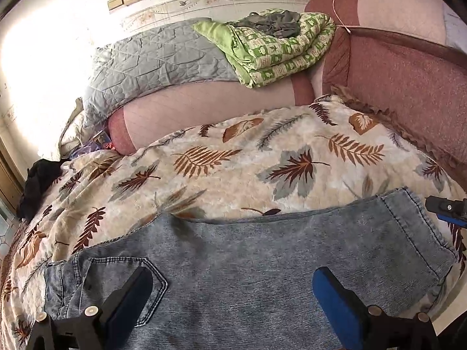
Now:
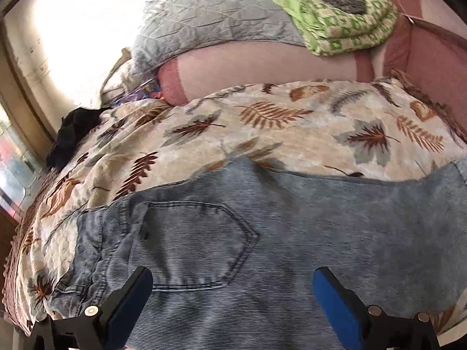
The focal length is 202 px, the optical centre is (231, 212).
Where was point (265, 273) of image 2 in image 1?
[175, 314]
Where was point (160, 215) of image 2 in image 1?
[100, 270]
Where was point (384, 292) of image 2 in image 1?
[291, 325]
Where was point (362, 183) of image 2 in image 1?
[276, 221]
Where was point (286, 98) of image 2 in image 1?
[219, 139]
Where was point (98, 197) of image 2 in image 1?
[60, 251]
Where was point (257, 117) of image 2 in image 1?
[189, 164]
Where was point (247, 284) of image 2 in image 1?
[160, 322]
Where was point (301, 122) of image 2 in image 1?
[226, 165]
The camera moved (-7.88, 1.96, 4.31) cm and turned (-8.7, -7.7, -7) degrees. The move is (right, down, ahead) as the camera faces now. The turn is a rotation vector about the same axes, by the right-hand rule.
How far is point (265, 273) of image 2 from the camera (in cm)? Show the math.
In image 1: (175, 314)
Lens distortion: too large to triangulate
Depth by eye ≈ 18.1 cm
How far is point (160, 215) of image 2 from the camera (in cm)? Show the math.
In image 1: (100, 270)
Lens distortion: too large to triangulate
Depth by eye ≈ 22.7 cm
